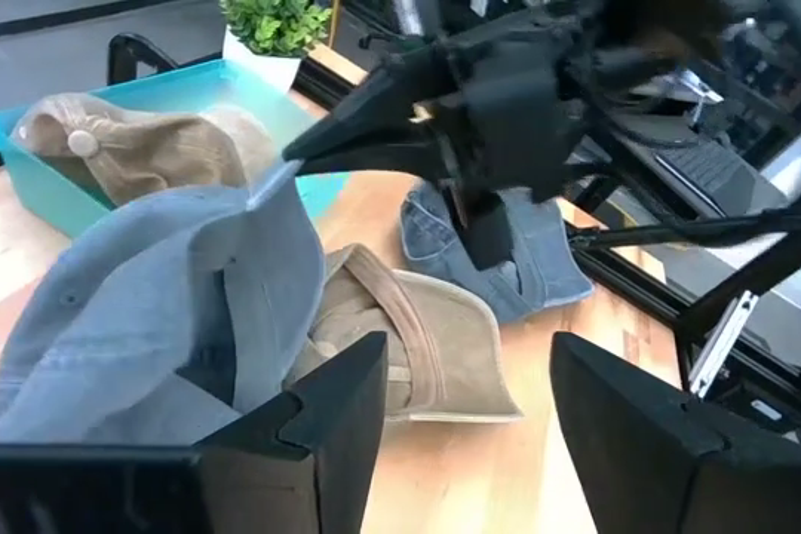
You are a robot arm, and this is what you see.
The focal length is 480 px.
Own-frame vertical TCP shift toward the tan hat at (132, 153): up
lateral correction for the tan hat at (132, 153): left
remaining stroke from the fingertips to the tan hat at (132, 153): 24.1 centimetres
